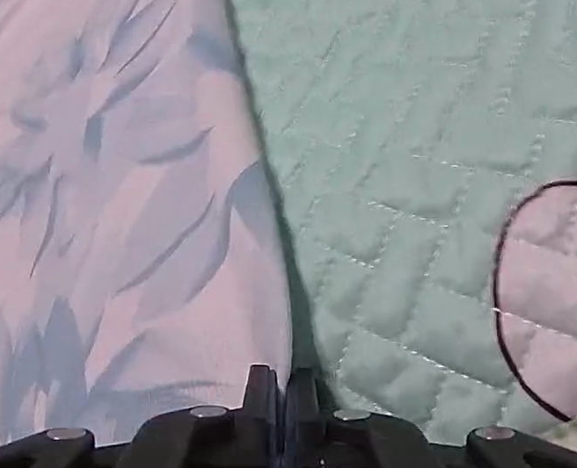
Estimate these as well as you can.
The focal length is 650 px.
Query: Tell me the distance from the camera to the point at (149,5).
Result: Roughly 30.8 cm.
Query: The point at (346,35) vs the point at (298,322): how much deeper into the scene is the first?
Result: Roughly 4.3 cm.
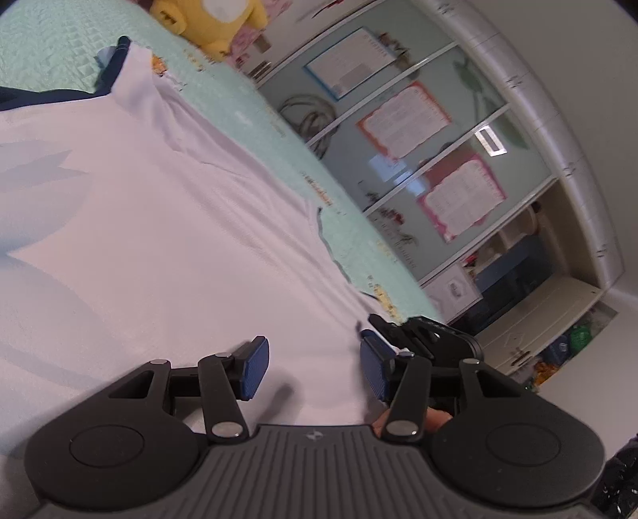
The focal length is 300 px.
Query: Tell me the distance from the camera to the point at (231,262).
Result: Roughly 17.9 cm.
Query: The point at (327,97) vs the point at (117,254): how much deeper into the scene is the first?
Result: Roughly 184.3 cm.
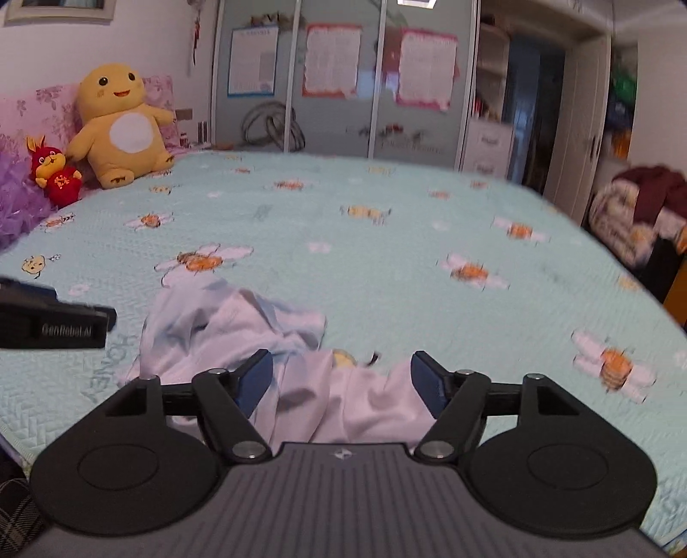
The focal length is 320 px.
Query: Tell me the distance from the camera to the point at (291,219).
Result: Roughly 76.5 cm.
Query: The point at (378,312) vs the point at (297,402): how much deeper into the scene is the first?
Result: Roughly 21.9 cm.
